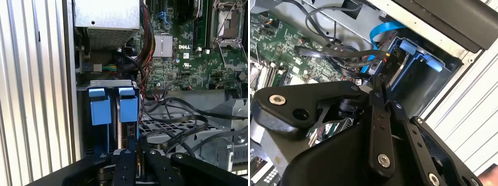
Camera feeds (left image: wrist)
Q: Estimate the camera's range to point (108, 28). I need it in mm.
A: 148 millimeters.
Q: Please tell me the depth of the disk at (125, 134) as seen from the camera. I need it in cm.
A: 18.0 centimeters.
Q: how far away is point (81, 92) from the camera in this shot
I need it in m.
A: 0.163 meters.
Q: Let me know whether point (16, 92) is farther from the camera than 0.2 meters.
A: Yes.
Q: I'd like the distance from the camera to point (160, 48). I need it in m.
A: 0.303 meters.
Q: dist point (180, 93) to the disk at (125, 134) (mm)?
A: 213 millimeters.
